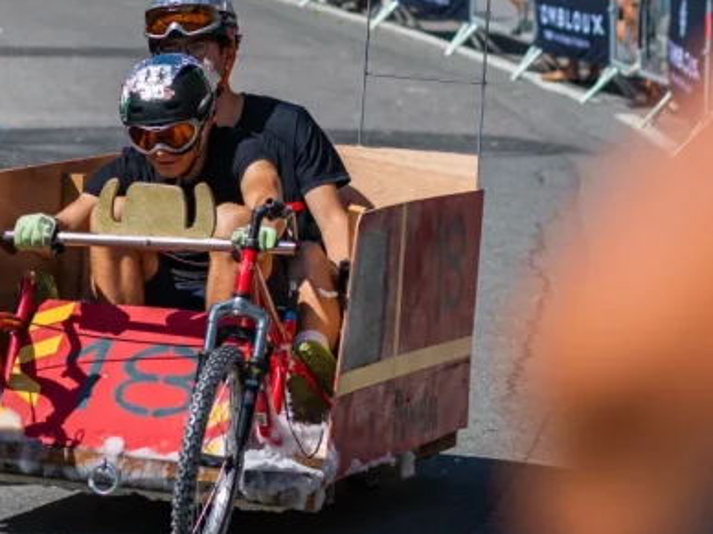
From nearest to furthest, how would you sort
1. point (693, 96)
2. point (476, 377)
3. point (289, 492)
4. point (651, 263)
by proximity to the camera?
point (651, 263), point (289, 492), point (476, 377), point (693, 96)

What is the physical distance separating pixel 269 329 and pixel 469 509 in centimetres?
109

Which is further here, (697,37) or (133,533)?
(697,37)

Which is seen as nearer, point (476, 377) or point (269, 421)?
point (269, 421)

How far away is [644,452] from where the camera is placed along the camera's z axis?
69.5 inches

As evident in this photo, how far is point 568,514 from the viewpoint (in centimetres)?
182

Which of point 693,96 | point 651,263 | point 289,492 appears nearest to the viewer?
point 651,263

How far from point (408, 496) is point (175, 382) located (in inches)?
40.9

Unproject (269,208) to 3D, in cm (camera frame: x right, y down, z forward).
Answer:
(-22, -15, 687)

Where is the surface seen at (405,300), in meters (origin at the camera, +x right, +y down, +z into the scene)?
(0.13, 0.09, 7.36)

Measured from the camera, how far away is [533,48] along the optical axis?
2095 cm

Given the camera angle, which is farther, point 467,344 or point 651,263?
point 467,344

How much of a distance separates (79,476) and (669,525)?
513 centimetres

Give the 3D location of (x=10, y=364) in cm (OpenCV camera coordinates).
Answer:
(-93, 26, 722)

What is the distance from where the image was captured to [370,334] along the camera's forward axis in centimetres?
712

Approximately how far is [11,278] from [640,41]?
11829 mm

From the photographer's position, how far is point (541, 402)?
6.35 feet

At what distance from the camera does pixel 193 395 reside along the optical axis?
6428 millimetres

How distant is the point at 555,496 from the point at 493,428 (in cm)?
711

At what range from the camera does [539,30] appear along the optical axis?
20.7 metres

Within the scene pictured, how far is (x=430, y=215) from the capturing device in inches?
295

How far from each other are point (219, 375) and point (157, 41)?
1.51 m

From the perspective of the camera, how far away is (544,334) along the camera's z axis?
1.87 meters
